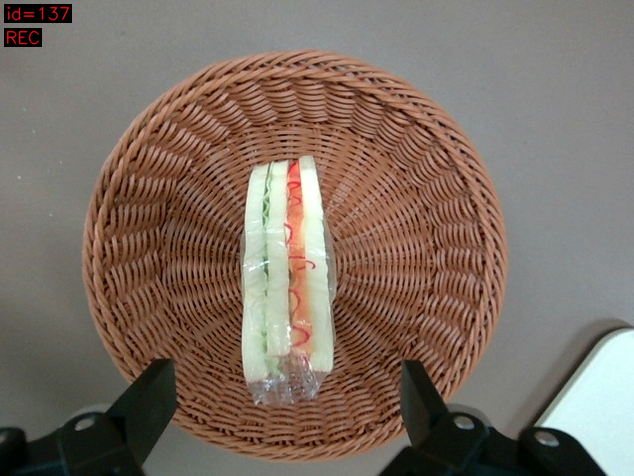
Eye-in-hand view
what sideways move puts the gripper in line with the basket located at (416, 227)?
right by 0.089 metres

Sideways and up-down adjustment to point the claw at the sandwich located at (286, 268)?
left by 0.007 metres; up by 0.028 metres

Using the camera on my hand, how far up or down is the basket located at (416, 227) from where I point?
up by 0.041 metres

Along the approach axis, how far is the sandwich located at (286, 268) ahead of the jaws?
0.062 metres

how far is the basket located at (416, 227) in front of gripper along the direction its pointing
0.146 metres

